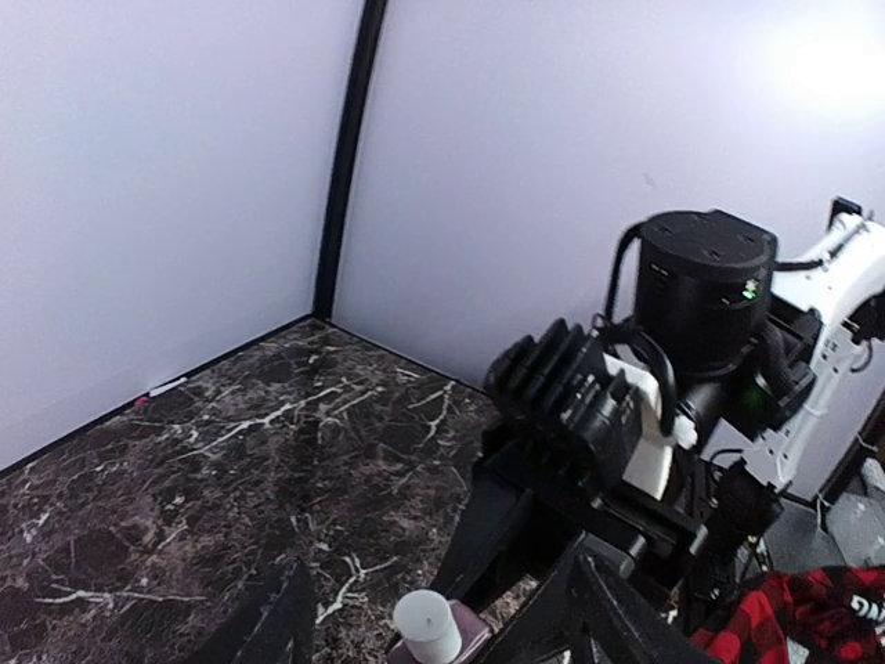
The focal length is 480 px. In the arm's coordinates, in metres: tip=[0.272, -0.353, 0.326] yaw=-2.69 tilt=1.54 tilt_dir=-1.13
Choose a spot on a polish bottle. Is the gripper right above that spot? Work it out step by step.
Polish bottle: pixel (440, 630)
Spot straight below the gripper: (415, 653)
Gap right in the image ~ 0.007 m
Gap up in the image ~ 0.007 m
Image right, in the arm's axes = (cos(yaw), sin(yaw)) = (cos(-2.69), sin(-2.69)) = (-0.900, -0.436)
Image up, in the arm's axes = (-sin(yaw), cos(yaw)) = (0.436, -0.900)
Move = gap right * image right + gap up * image up = 0.007 * (-0.900, -0.436) + 0.007 * (0.436, -0.900) = (-0.003, -0.009) m
Target = tip + move = (0.272, -0.353) + (-0.003, -0.009) = (0.269, -0.362) m
Length of the move = sqrt((-0.003)**2 + (-0.009)**2) = 0.009 m
Lined up (within 0.02 m)? 0.009 < 0.02, so yes
